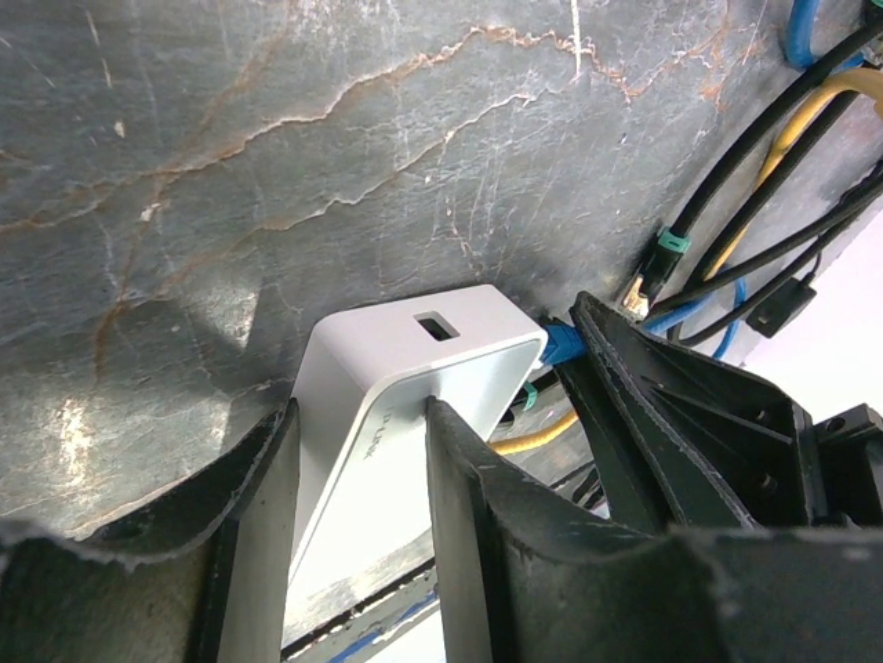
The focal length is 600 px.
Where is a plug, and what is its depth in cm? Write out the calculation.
Pixel: (781, 311)
Endpoints: (755, 329), (809, 284)
Size in pixels = √((809 − 755)² + (329 − 284)²) = 70 px
Physical size ≈ 6.1 cm
Distance from the camera = focal length × physical size ÷ size in pixels = 600 × 6.1 ÷ 70 = 52.3 cm
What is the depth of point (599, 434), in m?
0.20
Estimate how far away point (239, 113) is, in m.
0.09
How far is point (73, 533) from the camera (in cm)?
13.3
